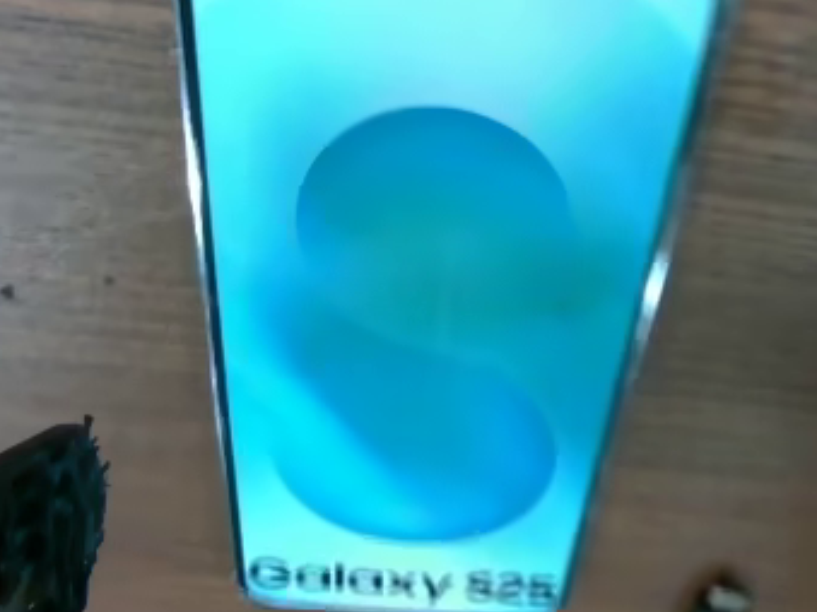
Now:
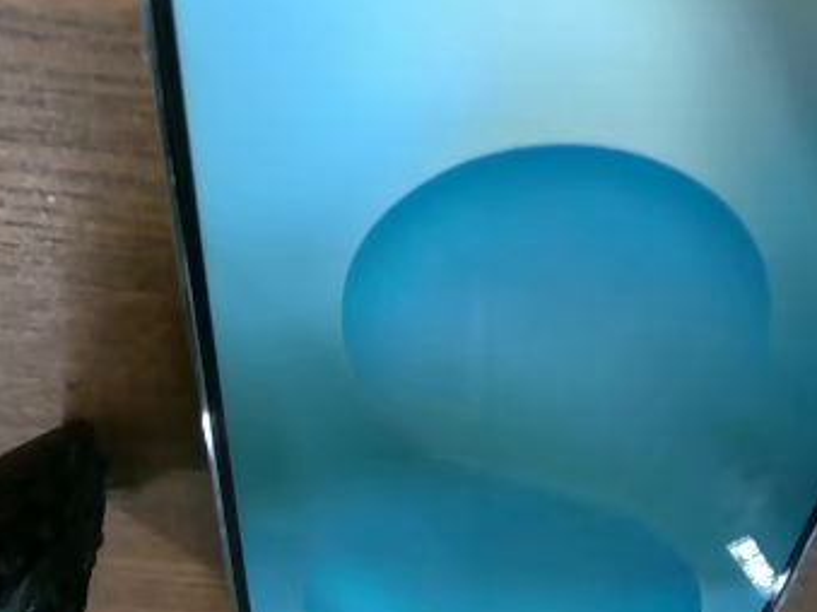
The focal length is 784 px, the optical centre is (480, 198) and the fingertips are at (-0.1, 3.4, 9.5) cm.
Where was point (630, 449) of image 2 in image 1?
[491, 316]
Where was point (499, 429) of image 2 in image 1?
[402, 301]
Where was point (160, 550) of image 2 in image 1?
[166, 414]
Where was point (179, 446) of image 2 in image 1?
[184, 326]
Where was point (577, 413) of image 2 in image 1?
[453, 288]
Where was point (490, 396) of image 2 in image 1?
[396, 270]
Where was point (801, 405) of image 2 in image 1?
[602, 283]
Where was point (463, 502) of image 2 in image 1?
[382, 357]
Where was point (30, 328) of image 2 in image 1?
[82, 239]
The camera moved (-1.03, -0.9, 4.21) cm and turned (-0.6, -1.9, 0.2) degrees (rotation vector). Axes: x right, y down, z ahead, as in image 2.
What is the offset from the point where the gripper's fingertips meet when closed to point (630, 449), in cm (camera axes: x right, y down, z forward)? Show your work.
In image 1: (491, 316)
Lens distortion: small
Corrected for the turn = (491, 316) rotated by (0.6, 1.9, -0.2) degrees = (517, 308)
Parallax in y = 308 - 449 = -141 px
Pixels from centre = 308 - 198 = 110 px
Depth = (focal length × move down - pixels from centre × move ahead) / parallax = (784 × (-0.9) - 110 × 4.21) / (-141) = (-705.6 - 463.1) / (-141) = -1168.7 / (-141) = 8.3 cm
Right of the camera = (x - centre x) × depth / focal length = (630 - 480) × 8.3 / 784 = 1.6 cm
Down from the camera = (y - centre y) × depth / focal length = (449 - 198) × 8.3 / 784 = 2.7 cm
Offset = (right, down, depth) - fingertips = (1.6, 2.7, 8.3) - (-0.1, 3.4, 9.5) = (1.7, -0.7, -1.2) cm
Would the fingertips close on that exact spot? maybe
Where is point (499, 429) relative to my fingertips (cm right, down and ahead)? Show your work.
In image 1: (402, 301)
Lens distortion: small
Corrected for the turn = (402, 301) rotated by (0.6, 1.9, -0.2) degrees = (429, 293)
Parallax in y = 293 - 429 = -136 px
Pixels from centre = 293 - 198 = 95 px
Depth = (focal length × move down - pixels from centre × move ahead) / parallax = (784 × (-0.9) - 95 × 4.21) / (-136) = (-705.6 - 399.95) / (-136) = -1105.55 / (-136) = 8.1 cm
Right of the camera = (x - centre x) × depth / focal length = (499 - 480) × 8.1 / 784 = 0.2 cm
Down from the camera = (y - centre y) × depth / focal length = (429 - 198) × 8.1 / 784 = 2.4 cm
Offset = (right, down, depth) - fingertips = (0.2, 2.4, 8.1) - (-0.1, 3.4, 9.5) = (0.3, -1.0, -1.4) cm
Would the fingertips close on that exact spot? maybe
